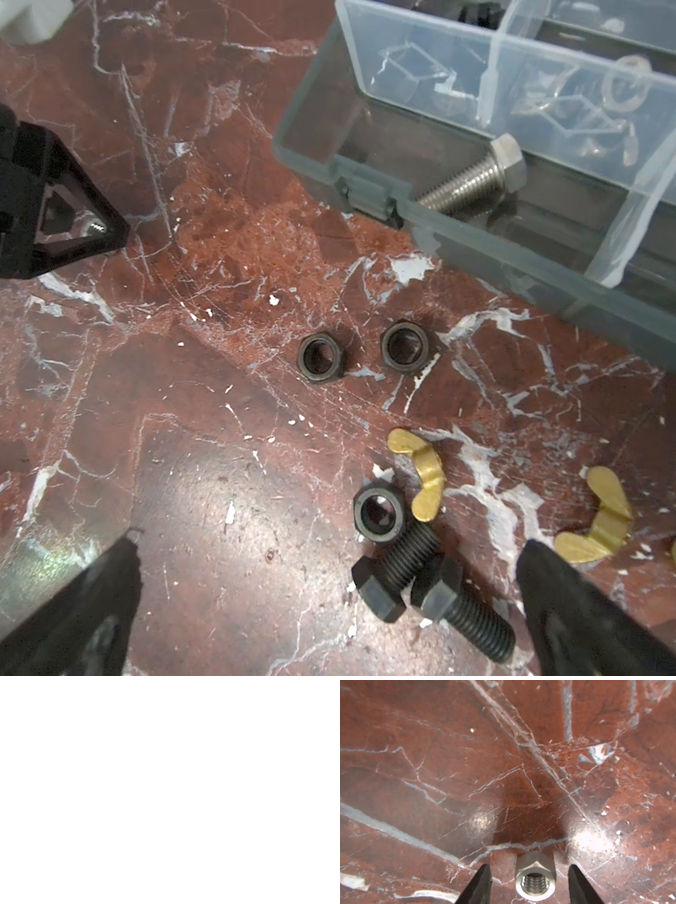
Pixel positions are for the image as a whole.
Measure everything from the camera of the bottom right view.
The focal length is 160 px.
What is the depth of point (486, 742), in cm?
8.2
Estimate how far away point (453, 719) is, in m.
0.08
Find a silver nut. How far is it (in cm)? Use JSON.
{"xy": [536, 878], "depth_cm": 10.3}
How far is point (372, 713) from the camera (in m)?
0.08
